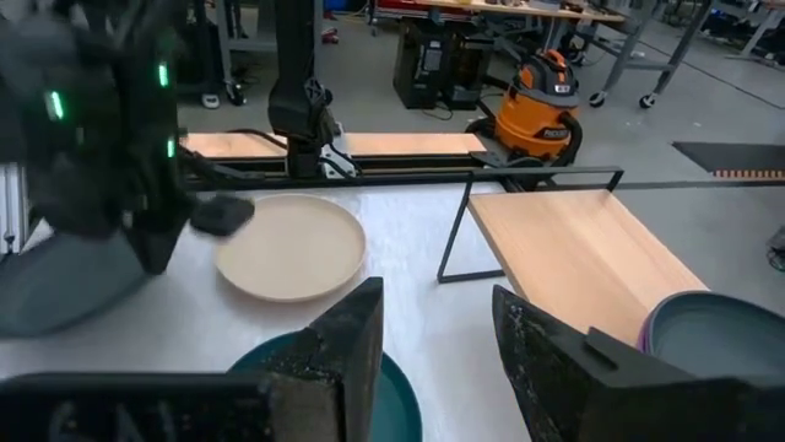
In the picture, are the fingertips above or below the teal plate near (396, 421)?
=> Above
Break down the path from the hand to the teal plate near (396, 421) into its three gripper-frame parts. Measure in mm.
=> Left by 9 millimetres, down by 255 millimetres, forward by 191 millimetres
